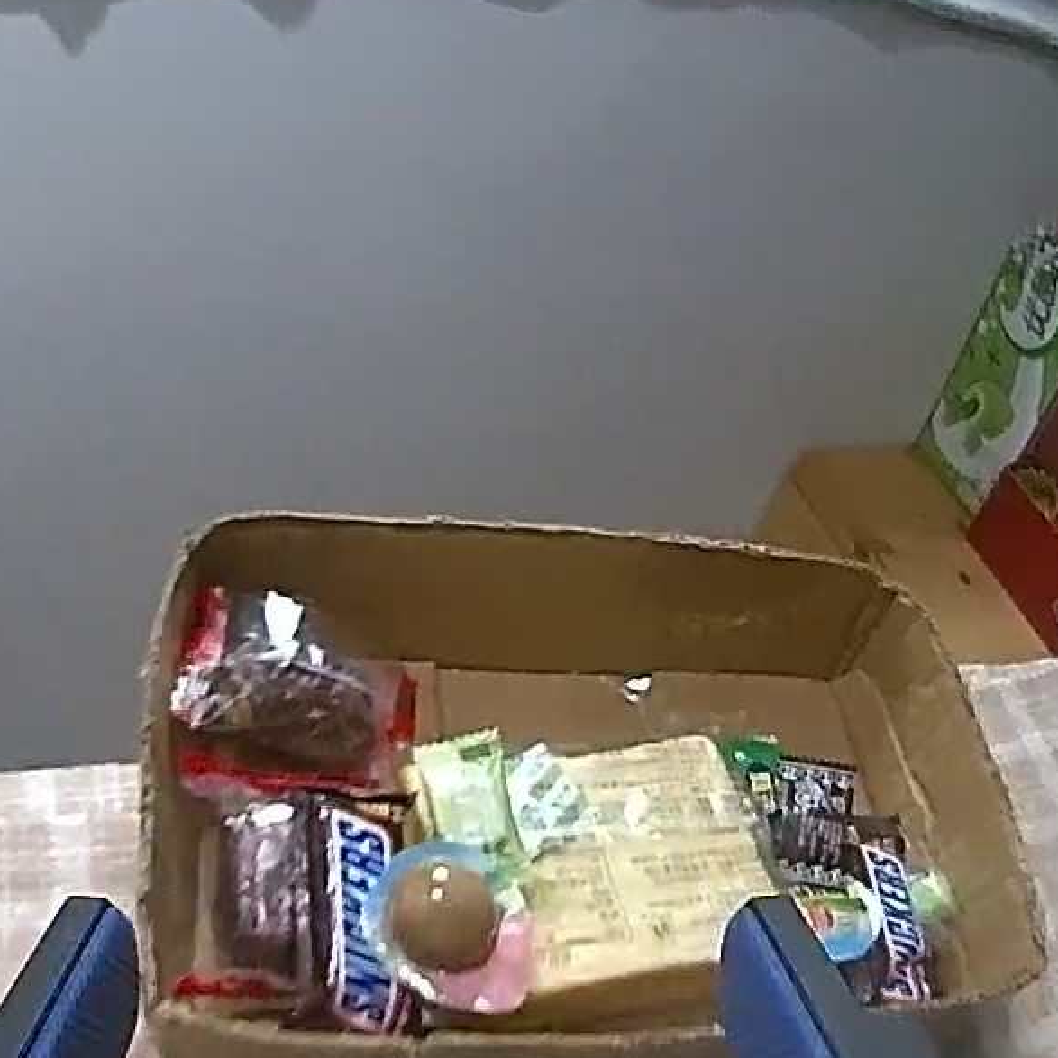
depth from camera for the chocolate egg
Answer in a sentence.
The estimated depth of the chocolate egg from the camera is 10.7 inches.
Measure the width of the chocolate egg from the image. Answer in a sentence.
To fit around the chocolate egg, the fingers should spread 1.1 inches.
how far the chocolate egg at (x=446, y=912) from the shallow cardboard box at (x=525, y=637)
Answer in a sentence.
The actual distance between the chocolate egg at (x=446, y=912) and the shallow cardboard box at (x=525, y=637) is close to 5.7 inches.
